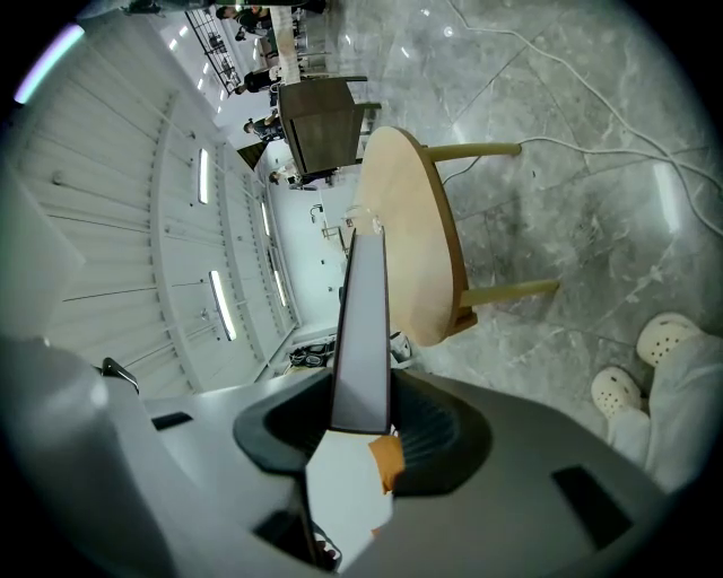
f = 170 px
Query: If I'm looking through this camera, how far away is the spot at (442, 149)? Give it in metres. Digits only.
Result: 0.28
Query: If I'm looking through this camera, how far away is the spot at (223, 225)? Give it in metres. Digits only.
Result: 2.85
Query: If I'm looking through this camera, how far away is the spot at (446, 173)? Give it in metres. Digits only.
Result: 0.65
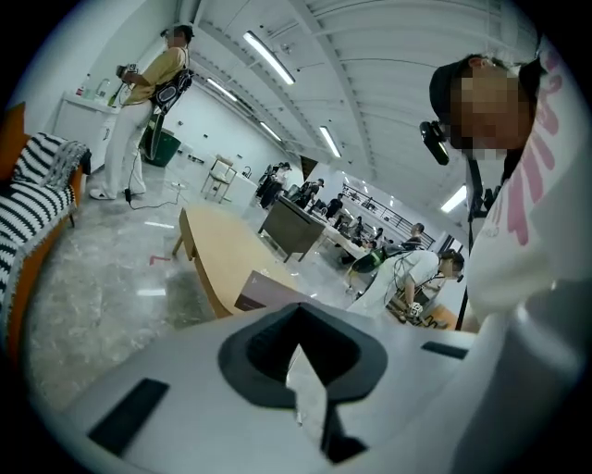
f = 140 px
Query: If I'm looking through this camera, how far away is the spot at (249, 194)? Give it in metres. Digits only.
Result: 2.92
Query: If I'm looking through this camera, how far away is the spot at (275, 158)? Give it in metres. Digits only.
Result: 4.75
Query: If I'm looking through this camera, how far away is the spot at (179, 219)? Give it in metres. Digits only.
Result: 0.75
